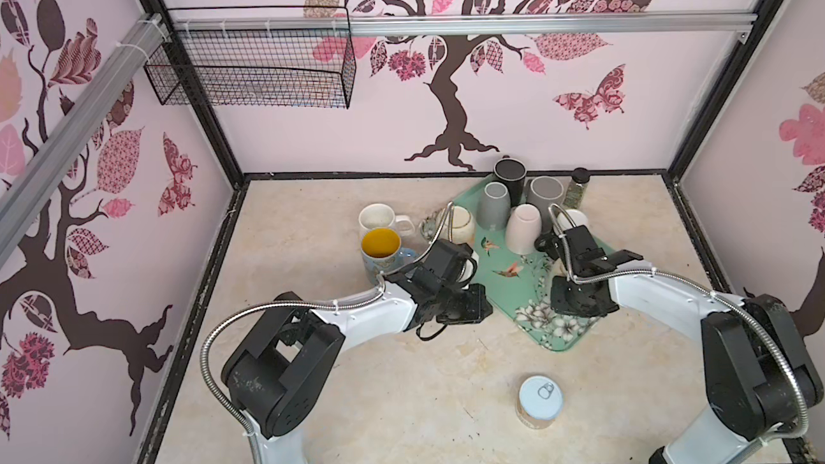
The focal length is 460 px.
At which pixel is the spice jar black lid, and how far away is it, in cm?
(574, 196), 112.6 cm
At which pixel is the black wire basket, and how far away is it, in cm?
(229, 47), 95.0 cm
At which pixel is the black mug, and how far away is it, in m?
(510, 170), 1.111 m
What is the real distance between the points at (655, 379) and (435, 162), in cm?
71.8
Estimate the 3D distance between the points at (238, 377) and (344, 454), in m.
0.40
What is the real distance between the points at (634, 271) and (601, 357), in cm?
35.7
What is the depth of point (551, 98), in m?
1.13
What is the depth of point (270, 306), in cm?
48.7
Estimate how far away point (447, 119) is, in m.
1.16
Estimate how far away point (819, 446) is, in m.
0.84
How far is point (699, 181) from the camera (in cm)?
119.7
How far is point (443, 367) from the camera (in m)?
0.91
